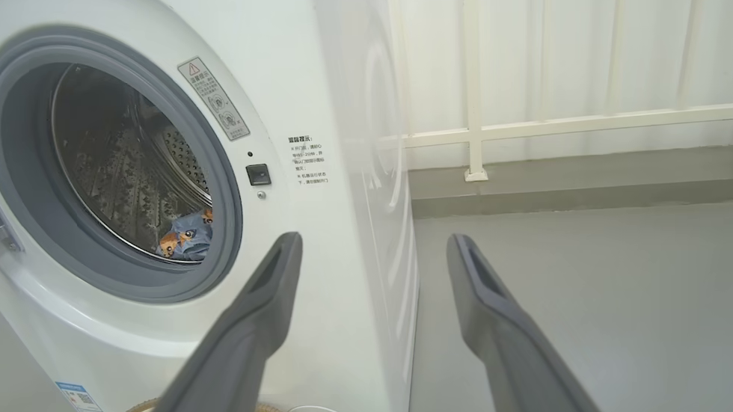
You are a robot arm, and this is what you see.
### Which is farther from the spot the photo was taken from, the point at (x=363, y=43) or the point at (x=612, y=311)?
That would be the point at (x=612, y=311).

### what is distance of the point at (x=651, y=394) to the camera
It's about 560 millimeters away.

### between the point at (x=603, y=97) and the point at (x=290, y=208) which is further from camera
The point at (x=603, y=97).

### Give an estimate of the distance between the point at (x=612, y=311) and the point at (x=363, y=43).
Roughly 696 millimeters.

### Where along the depth axis is the point at (x=364, y=226), counting from the camera?
About 371 millimeters from the camera.

